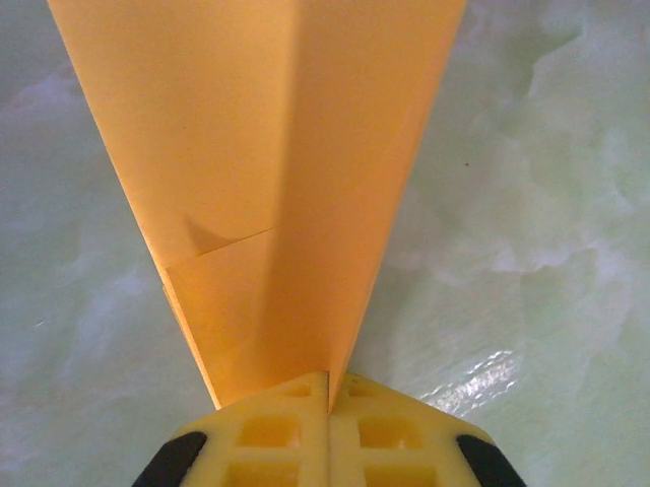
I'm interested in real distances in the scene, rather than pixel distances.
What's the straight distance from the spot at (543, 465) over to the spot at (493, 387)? Around 1.0 in.
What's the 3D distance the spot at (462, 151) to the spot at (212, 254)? roughly 2.7 in
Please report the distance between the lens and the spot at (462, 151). Roughly 4.2 in from the viewpoint.
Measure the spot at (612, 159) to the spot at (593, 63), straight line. Estimated: 1.1 in.
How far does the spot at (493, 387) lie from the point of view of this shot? Looks like 4.0 in.
